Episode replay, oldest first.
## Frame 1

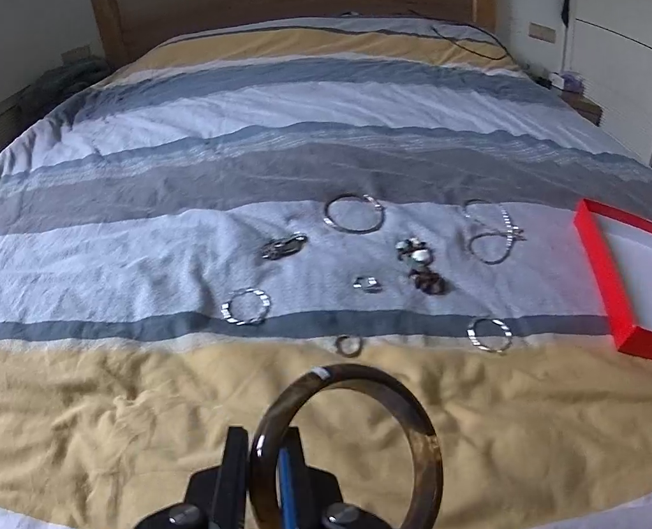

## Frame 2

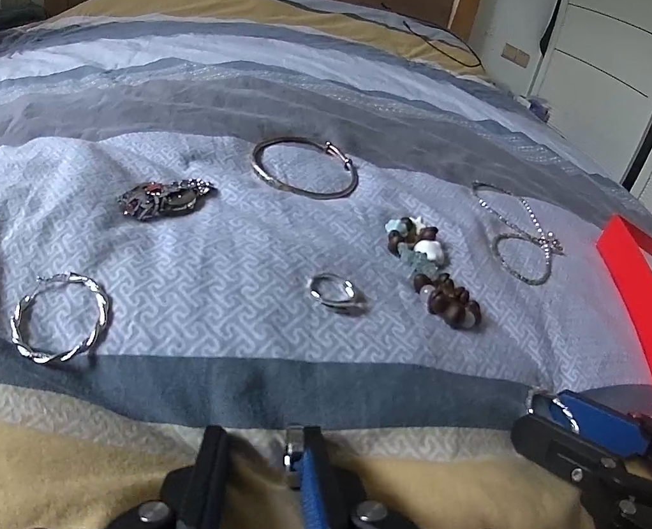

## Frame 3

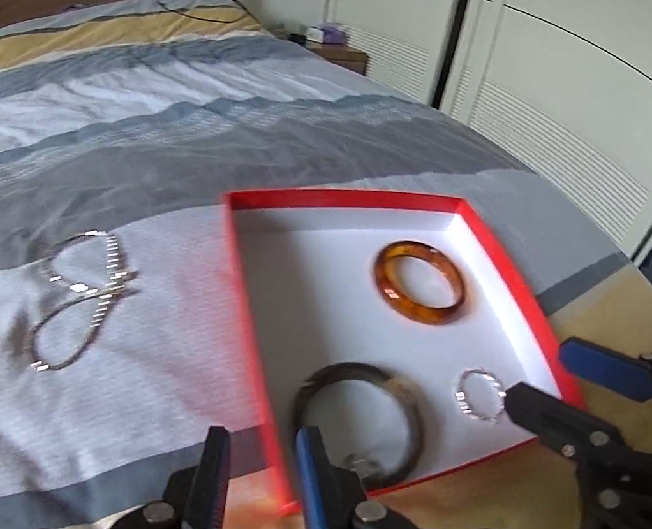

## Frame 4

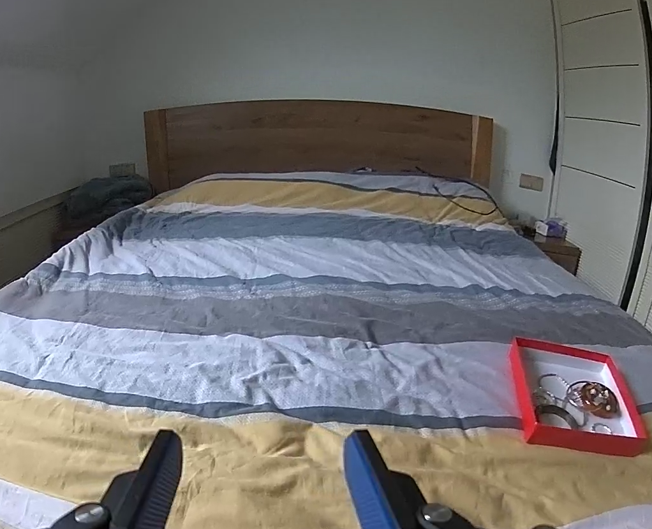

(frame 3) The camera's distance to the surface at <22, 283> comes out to 8.6 inches.
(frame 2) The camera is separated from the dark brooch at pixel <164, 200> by 7.2 inches.
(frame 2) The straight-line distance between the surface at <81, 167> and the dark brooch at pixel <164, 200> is 2.4 inches.
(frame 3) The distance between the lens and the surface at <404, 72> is 59.2 inches.
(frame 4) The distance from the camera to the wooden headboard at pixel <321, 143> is 77.3 inches.
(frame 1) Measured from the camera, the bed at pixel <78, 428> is 9.2 inches away.
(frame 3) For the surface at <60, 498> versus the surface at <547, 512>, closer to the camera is the surface at <60, 498>.
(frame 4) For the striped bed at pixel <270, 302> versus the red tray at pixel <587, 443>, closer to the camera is the red tray.
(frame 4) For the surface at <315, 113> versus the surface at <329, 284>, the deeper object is the surface at <315, 113>.
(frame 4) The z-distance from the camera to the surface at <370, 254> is 41.8 inches.
